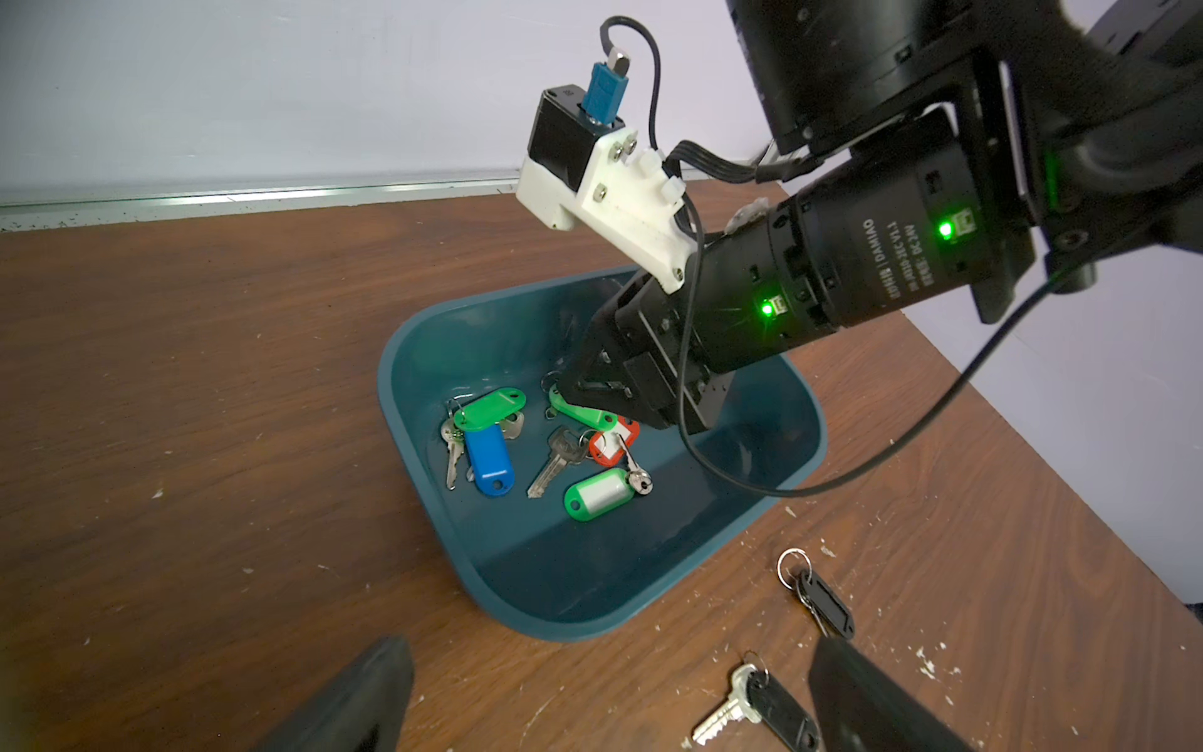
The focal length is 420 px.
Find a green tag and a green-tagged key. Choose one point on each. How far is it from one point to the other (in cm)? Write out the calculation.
Green tag: at (499, 403), depth: about 26.4 cm
Green-tagged key: at (603, 492), depth: about 26.2 cm
Offset across the image: about 8.3 cm
Depth offset = 26.4 - 26.2 = 0.2 cm
Total distance = sqrt(offset across the image^2 + depth offset^2) = sqrt(8.3^2 + 0.2^2) = 8.3 cm
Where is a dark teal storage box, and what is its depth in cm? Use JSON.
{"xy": [557, 575], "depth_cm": 23.5}
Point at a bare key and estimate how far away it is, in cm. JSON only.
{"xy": [570, 450], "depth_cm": 27.6}
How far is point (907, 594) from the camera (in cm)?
31.8
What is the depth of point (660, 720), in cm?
21.6
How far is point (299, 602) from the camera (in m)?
0.189
